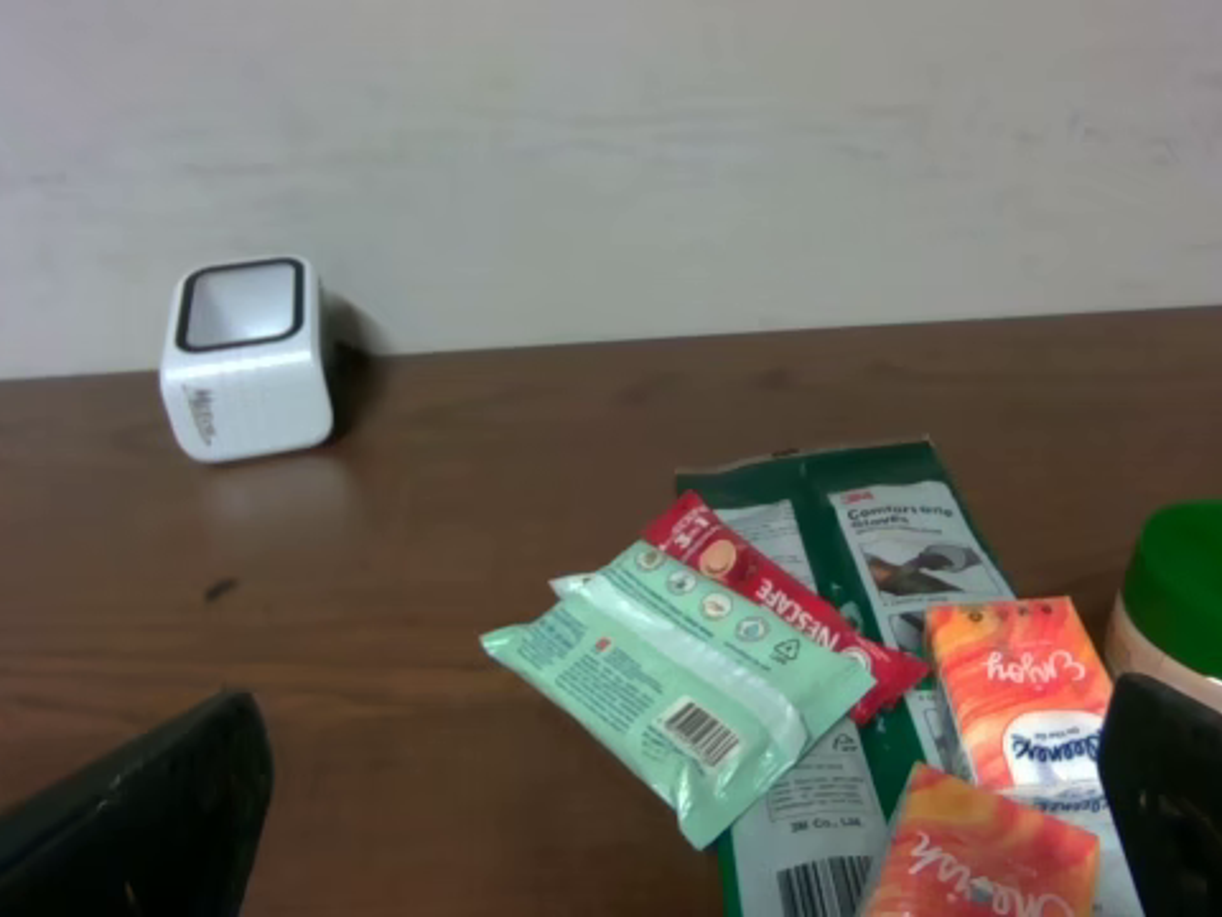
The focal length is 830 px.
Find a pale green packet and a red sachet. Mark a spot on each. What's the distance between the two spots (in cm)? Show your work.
Pale green packet: at (691, 678), depth ≈ 29.3 cm
Red sachet: at (686, 533), depth ≈ 38.3 cm
Gap across the image ≈ 4.3 cm
Depth gap = 38.3 − 29.3 = 9.0 cm
Total distance = √(gap across the image² + depth gap²) = √(4.3² + 9.0²) = 10.0 cm
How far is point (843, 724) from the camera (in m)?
0.287
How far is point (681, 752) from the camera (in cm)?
27.0
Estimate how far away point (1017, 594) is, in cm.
36.0
